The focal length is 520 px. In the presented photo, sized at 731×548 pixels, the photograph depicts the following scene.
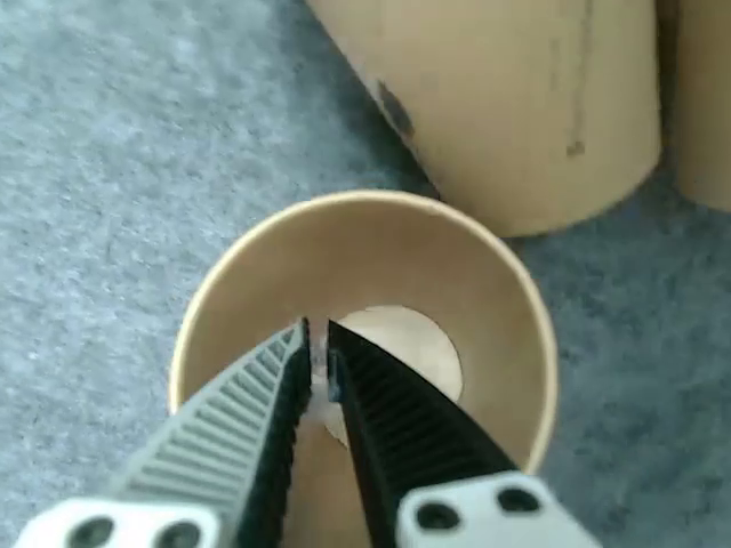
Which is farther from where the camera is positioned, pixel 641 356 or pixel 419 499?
pixel 641 356

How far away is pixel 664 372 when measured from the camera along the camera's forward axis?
20.1 centimetres

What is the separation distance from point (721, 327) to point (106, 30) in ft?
0.728

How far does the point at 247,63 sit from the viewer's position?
0.445 feet

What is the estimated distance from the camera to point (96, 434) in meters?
0.211

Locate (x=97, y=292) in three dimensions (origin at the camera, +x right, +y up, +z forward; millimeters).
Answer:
(-86, -8, 174)

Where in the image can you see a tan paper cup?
(457, 297)

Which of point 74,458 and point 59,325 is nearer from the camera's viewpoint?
point 59,325

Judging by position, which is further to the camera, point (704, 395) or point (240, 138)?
point (704, 395)

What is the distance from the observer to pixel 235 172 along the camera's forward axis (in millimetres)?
152

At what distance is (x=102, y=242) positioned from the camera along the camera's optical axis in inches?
6.48

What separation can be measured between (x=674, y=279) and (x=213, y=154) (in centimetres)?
15.7

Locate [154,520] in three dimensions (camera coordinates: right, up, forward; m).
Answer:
(-0.027, -0.034, 0.071)

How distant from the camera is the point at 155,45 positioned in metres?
0.134

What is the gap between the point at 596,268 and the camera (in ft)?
0.579

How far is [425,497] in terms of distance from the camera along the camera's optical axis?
0.244 feet

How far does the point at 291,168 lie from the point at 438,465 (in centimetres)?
9.5

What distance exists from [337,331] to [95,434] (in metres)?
0.138
